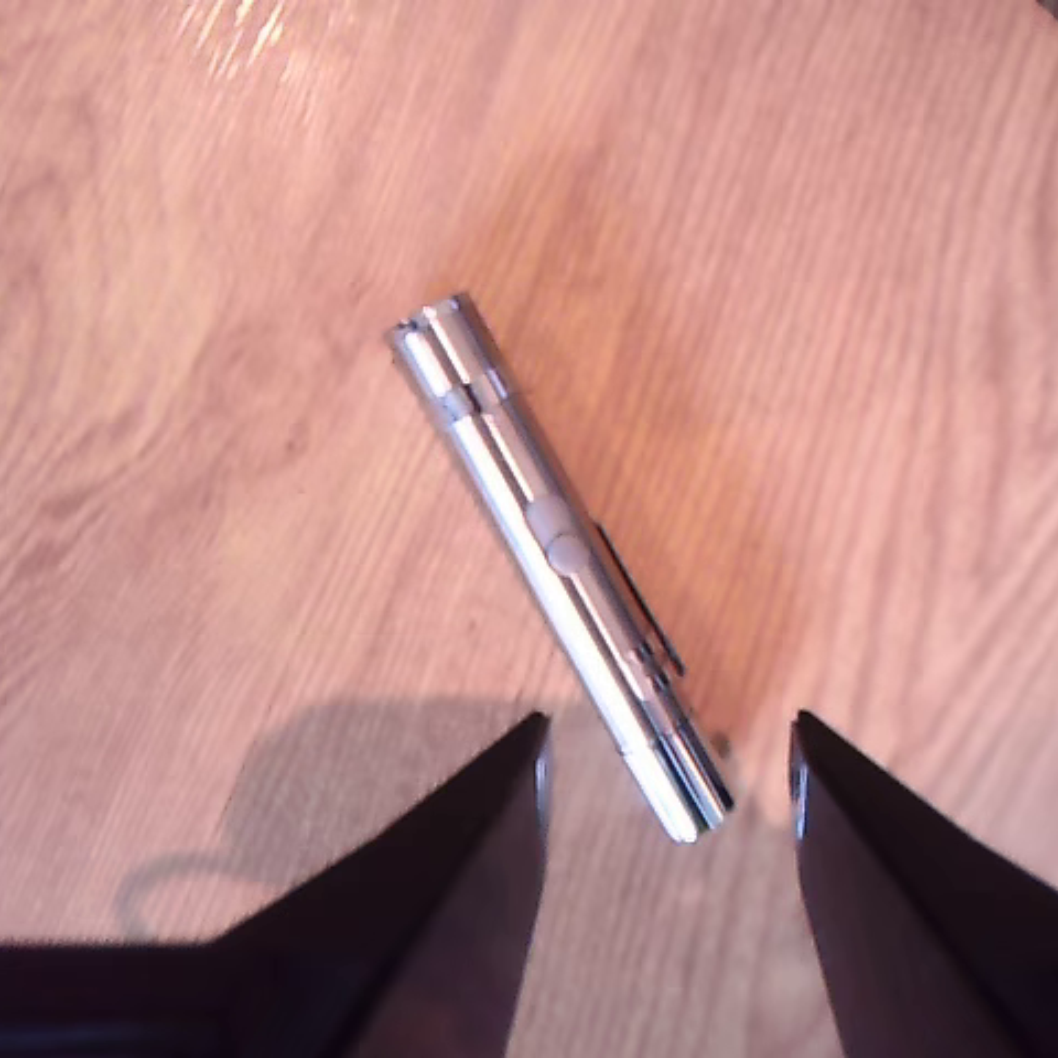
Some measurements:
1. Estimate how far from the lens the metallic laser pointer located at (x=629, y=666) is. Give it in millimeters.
Somewhere near 183 mm.
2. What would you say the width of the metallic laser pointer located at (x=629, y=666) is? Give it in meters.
0.017 m, roughly.
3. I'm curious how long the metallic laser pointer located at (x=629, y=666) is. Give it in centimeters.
It comes to about 10.9 cm.
